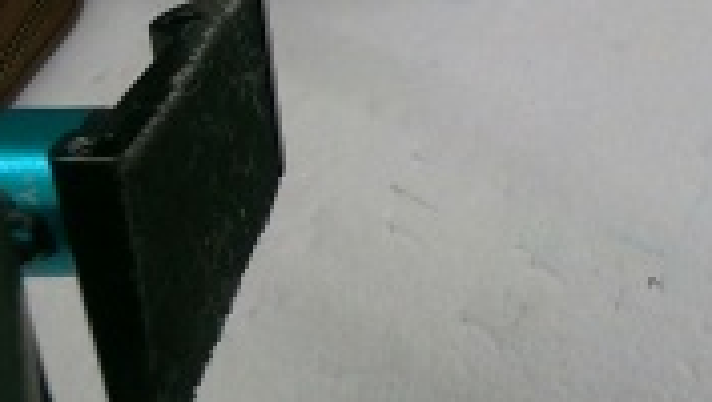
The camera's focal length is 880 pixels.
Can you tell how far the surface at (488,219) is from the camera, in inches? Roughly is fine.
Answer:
about 8 inches
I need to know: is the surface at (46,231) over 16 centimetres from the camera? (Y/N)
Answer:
N
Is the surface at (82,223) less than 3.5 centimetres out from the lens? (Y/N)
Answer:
N
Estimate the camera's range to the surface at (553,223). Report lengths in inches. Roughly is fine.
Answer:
about 8 inches
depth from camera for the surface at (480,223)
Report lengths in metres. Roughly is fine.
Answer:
about 0.20 metres
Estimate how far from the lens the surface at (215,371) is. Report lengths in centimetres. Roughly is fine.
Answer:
about 19 centimetres
